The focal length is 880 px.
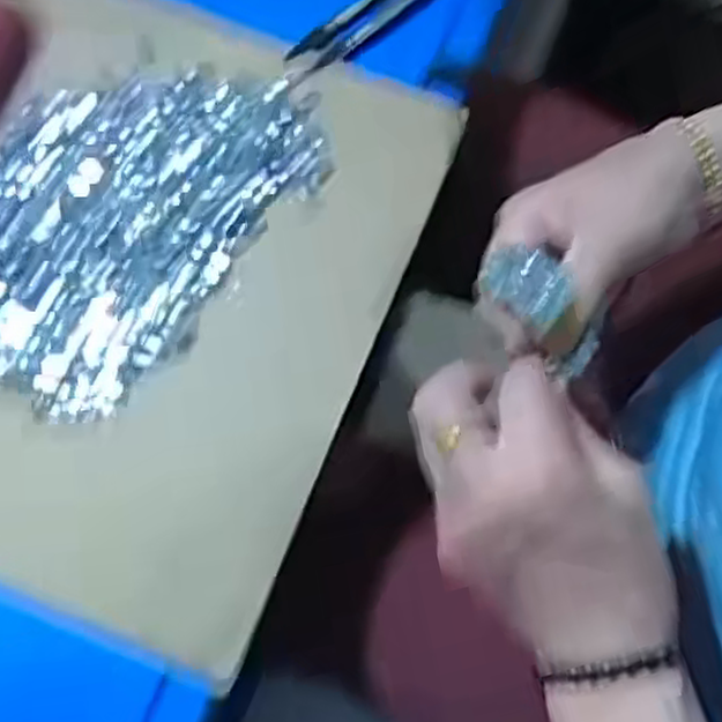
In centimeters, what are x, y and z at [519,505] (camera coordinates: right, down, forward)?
(5.3, 4.8, 29.8)

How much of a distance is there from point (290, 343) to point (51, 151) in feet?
0.47

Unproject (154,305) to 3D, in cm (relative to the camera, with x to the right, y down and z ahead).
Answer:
(-9.4, -2.5, 40.1)

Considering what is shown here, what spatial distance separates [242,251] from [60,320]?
0.287 feet

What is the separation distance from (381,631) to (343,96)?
0.975ft

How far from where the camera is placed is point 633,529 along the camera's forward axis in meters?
0.30

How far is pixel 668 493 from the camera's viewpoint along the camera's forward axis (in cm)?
40.5

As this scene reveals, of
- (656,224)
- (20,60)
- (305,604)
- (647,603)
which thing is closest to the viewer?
(647,603)

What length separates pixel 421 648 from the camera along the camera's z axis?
0.52 metres

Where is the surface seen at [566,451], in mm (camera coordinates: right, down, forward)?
(71, 31, 306)

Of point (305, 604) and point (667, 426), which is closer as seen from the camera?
point (667, 426)

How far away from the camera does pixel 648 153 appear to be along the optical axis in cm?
36.6

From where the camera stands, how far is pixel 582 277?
36.2cm

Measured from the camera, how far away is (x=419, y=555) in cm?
50.8

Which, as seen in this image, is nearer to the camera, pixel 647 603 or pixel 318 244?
pixel 647 603

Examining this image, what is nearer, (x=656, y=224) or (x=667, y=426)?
(x=656, y=224)

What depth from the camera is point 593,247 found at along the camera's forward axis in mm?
359

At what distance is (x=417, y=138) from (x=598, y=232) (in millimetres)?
135

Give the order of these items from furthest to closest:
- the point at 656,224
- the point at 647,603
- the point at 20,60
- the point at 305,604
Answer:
the point at 305,604, the point at 20,60, the point at 656,224, the point at 647,603

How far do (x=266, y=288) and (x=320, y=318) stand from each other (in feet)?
0.11

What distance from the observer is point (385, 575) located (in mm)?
508

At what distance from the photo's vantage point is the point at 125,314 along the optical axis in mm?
396

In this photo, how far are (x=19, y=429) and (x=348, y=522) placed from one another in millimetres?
187
